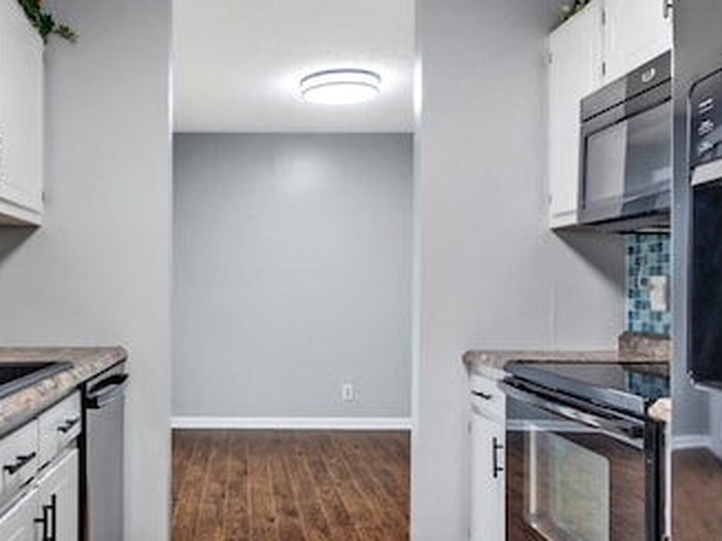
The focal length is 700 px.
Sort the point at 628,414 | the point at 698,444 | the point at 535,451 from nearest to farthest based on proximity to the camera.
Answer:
the point at 698,444 → the point at 628,414 → the point at 535,451

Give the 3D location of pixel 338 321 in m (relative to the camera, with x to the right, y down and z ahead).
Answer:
(-0.20, 0.42, 5.68)

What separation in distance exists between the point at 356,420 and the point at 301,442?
0.67 metres

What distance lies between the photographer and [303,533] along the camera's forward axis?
10.5 feet

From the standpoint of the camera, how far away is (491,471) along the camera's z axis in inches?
101

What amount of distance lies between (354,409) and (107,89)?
3652mm

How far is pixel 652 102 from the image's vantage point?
2.23 metres

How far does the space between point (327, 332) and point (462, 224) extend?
2.95 meters

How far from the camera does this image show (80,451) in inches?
76.6

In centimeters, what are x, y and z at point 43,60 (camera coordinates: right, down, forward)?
(-125, -83, 260)

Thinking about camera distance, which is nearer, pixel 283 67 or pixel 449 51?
pixel 449 51

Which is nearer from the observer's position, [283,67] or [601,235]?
[601,235]

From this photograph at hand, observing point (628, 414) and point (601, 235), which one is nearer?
point (628, 414)

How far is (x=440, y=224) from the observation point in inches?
113

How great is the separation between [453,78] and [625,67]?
26.8 inches

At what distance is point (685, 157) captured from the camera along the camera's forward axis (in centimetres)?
112

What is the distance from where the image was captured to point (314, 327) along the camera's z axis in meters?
5.65

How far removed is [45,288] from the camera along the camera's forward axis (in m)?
2.62

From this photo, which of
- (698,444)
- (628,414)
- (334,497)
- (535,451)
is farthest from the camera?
(334,497)

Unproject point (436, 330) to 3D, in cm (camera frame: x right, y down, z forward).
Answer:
(28, 24, 285)

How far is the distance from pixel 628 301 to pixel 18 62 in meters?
2.48

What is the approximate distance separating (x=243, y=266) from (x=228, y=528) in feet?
8.85

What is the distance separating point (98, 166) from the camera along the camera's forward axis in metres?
2.67
